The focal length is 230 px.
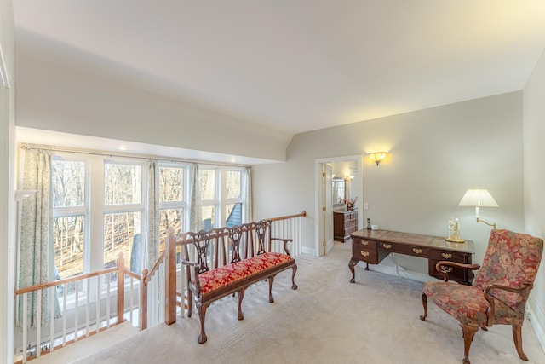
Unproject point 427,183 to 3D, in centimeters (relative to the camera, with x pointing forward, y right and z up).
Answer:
(355, 245, -3)

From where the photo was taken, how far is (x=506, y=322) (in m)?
1.97

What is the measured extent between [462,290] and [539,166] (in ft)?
4.67

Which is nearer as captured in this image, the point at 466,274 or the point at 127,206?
the point at 466,274

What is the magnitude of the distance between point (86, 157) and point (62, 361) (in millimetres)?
2803

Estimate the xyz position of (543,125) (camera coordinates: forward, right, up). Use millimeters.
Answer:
(2070, 2491, 516)

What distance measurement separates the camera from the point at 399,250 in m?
3.18

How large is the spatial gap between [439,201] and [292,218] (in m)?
2.62

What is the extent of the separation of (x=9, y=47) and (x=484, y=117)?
192 inches

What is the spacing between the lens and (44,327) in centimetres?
319

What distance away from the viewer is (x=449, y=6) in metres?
1.53

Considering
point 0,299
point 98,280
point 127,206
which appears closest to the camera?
point 0,299

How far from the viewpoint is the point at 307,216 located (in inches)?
196

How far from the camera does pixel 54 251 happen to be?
11.1ft

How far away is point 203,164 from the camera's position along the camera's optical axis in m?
5.30

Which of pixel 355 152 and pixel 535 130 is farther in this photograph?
pixel 355 152

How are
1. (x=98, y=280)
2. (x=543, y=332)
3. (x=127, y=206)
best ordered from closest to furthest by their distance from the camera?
(x=543, y=332)
(x=98, y=280)
(x=127, y=206)

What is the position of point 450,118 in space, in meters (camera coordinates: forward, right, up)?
(3.36, 2.65, 0.95)

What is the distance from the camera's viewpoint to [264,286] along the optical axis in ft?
11.4

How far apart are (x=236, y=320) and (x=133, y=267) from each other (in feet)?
9.41

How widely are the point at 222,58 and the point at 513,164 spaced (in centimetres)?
382

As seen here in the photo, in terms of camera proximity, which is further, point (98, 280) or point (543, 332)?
point (98, 280)

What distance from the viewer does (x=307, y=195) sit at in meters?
5.00
